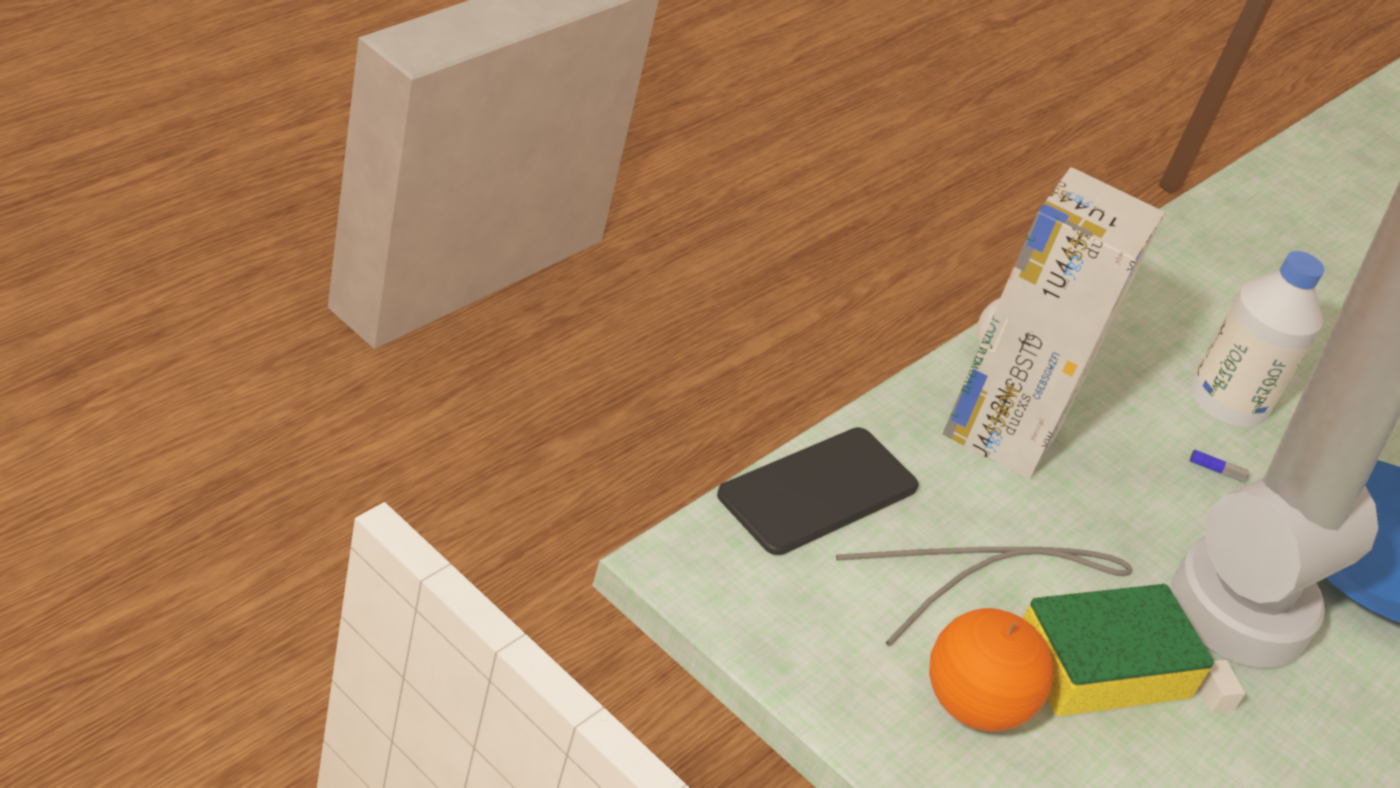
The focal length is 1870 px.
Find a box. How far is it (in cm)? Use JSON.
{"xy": [1051, 320], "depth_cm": 130.4}
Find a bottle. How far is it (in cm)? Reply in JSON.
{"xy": [1261, 343], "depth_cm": 143.7}
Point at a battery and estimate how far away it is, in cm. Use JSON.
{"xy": [1219, 465], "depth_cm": 143.6}
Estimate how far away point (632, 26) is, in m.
2.631
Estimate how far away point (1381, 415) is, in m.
1.176
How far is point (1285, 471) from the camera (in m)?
1.228
